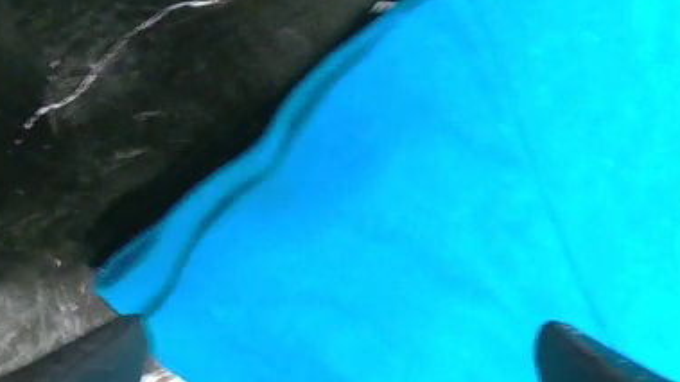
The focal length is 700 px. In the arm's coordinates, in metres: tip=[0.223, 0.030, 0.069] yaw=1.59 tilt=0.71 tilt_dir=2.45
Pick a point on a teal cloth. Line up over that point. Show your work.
Teal cloth: pixel (609, 130)
Spot straight below the gripper: (244, 254)
Gap right in the image ≈ 0.142 m
Gap up in the image ≈ 0.023 m
Image right, in the arm's axes = (cos(yaw), sin(yaw)) = (cos(1.59), sin(1.59)) = (-0.019, 1.000)
Image up, in the arm's axes = (-sin(yaw), cos(yaw)) = (-1.000, -0.019)
Move = gap right × image right + gap up × image up = 0.142 × (-0.019, 1.000) + 0.023 × (-1.000, -0.019) = (-0.026, 0.142) m
New position = tip + move = (0.223, 0.030) + (-0.026, 0.142) = (0.197, 0.172) m
Length of the move = √((-0.026)² + 0.142²) = 0.144 m
Lined up before the move (within 0.02 m)? 0.144 ≥ 0.02, so no
